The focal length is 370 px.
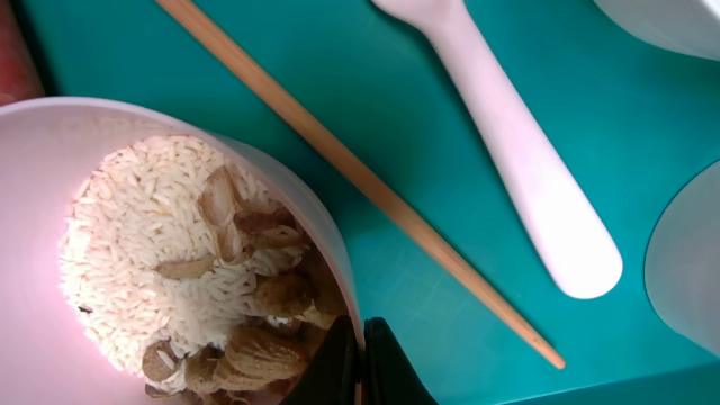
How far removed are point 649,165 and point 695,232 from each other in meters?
0.025

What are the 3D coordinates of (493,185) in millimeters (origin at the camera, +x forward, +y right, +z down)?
(122, 44, -6)

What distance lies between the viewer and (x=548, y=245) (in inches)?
4.77

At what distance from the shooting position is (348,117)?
0.118 meters

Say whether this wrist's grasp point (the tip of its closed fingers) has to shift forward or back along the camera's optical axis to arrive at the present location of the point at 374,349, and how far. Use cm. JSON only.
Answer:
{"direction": "back", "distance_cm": 2.2}

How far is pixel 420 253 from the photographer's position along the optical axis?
0.131m

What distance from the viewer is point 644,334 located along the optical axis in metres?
0.136

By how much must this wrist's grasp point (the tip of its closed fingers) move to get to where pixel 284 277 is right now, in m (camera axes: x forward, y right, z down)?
(0.012, -0.022, -0.012)

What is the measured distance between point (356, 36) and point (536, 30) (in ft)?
0.177

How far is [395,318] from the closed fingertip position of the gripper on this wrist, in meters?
0.046

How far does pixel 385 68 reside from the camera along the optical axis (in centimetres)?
11.3

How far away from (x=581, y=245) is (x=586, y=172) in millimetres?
24

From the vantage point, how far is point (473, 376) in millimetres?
144

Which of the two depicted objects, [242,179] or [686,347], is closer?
[242,179]

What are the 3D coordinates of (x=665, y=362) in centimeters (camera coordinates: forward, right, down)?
(14.0, 11.7, 6.1)

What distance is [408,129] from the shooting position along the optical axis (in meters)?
0.118

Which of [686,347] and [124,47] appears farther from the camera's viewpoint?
[686,347]

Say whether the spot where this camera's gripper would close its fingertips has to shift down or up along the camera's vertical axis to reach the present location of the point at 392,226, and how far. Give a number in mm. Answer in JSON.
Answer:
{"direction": "up", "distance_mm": 26}

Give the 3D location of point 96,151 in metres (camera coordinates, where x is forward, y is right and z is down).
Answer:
(0.102, -0.074, -0.015)

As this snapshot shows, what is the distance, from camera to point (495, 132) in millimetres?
111

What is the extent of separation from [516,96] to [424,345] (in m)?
0.096

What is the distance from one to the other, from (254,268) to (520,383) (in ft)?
0.375

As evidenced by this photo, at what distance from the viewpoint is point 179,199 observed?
10.5cm

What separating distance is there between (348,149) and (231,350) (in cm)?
7.2
